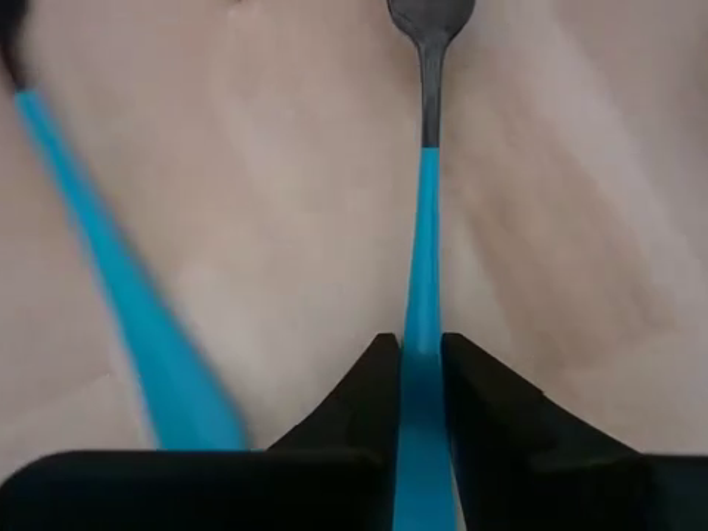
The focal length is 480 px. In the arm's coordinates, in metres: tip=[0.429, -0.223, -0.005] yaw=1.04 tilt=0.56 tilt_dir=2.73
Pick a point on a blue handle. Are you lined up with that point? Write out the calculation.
Blue handle: pixel (193, 415)
Going straight down, the gripper lands at: (417, 353)
Gap right in the picture ≈ -0.050 m
Gap up in the picture ≈ -0.013 m
Picture right, in the arm's axes = (cos(yaw), sin(yaw)) = (cos(1.04), sin(1.04)) = (0.506, 0.862)
Picture up, in the arm's axes = (-sin(yaw), cos(yaw)) = (-0.862, 0.506)
Move = gap right · picture right + gap up · picture up = -0.050 · (0.506, 0.862) + (-0.013) · (-0.862, 0.506) = (-0.014, -0.050) m
Target = tip + move = (0.429, -0.223) + (-0.014, -0.050) = (0.415, -0.273) m
Length of the move = √((-0.014)² + (-0.050)²) = 0.052 m
Lined up (within 0.02 m)? 0.052 ≥ 0.02, so no
